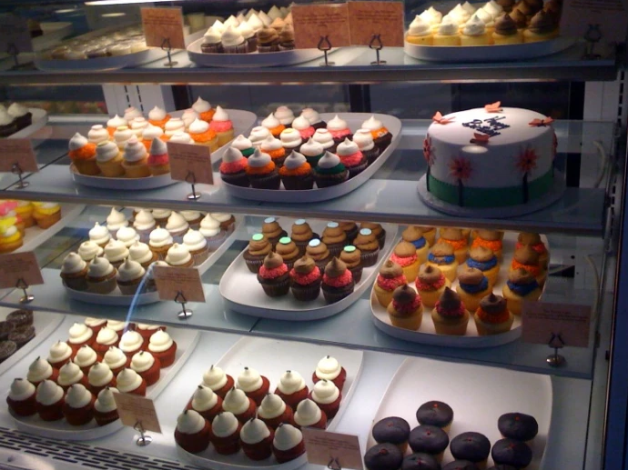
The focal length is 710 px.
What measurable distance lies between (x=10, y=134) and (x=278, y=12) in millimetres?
1225

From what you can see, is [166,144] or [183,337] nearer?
[166,144]

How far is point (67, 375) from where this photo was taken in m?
2.92

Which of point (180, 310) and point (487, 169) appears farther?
point (180, 310)

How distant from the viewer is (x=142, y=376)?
2.86m

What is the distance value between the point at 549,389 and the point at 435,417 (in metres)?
0.45

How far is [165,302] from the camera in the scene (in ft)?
8.72

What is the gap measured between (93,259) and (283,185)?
973mm

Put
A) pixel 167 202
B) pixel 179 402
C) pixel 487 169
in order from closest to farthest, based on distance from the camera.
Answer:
pixel 487 169
pixel 167 202
pixel 179 402

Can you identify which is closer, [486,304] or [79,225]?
[486,304]

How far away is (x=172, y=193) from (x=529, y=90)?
5.26 ft

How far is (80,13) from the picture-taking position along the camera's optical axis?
2.59 m

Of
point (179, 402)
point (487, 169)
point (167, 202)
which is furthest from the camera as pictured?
point (179, 402)

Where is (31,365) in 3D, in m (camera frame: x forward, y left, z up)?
(2.99, 1.18, -0.55)

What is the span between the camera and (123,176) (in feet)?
8.40

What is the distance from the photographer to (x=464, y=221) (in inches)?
76.4

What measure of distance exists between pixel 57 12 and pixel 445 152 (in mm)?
1514

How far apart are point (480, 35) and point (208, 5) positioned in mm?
1036

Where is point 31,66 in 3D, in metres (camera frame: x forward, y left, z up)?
(2.38, 0.94, 0.56)

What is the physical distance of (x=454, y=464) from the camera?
2.26 meters

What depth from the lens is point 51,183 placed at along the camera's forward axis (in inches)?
103

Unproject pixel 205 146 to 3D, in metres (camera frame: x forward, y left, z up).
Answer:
(2.27, 0.35, 0.28)

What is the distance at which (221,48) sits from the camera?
7.20ft
